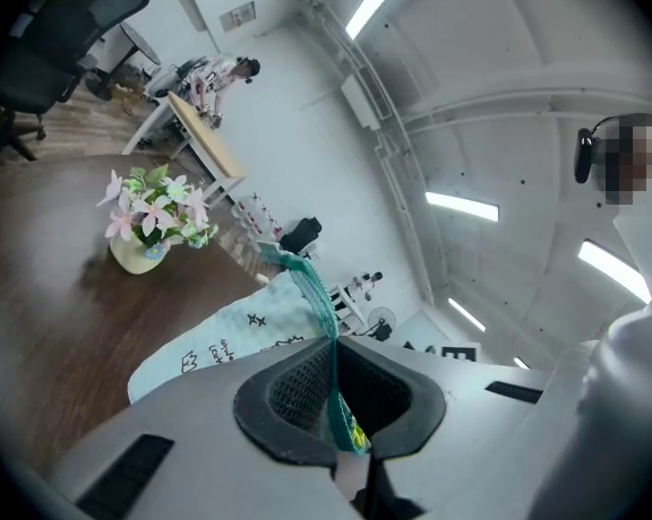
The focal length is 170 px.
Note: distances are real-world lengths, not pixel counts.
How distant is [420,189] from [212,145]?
376.0 cm

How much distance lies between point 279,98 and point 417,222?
3.87 metres

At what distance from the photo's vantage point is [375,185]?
132.34 inches

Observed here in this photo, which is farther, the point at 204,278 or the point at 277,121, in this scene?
the point at 277,121

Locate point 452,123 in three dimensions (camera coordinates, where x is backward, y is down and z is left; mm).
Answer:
(-1614, -1868, -1732)

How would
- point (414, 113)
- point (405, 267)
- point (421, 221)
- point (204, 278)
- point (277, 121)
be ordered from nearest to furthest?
1. point (204, 278)
2. point (414, 113)
3. point (277, 121)
4. point (421, 221)
5. point (405, 267)

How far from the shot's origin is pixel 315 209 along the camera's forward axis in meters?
3.28

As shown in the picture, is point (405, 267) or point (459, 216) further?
point (405, 267)

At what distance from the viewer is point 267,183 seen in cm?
286.7

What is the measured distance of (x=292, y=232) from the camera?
303.5 centimetres

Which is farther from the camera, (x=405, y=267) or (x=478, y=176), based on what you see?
(x=405, y=267)

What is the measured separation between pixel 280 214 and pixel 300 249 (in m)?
0.78

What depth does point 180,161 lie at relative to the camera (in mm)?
1805

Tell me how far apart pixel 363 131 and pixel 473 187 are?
2.28 meters

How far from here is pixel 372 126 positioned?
2387 millimetres

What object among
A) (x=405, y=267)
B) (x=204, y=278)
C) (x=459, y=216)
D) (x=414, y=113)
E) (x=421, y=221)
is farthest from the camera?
(x=405, y=267)

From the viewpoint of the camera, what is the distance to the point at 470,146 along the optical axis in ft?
5.77

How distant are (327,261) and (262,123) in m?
3.02

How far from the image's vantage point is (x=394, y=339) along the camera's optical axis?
199.25 inches

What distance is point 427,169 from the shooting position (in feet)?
9.56

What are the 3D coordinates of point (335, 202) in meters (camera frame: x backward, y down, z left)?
(-3.322, -1.150, -0.192)

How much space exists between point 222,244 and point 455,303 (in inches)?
196.00

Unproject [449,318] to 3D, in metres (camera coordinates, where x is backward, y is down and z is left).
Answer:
(-4.508, 1.858, -3.839)
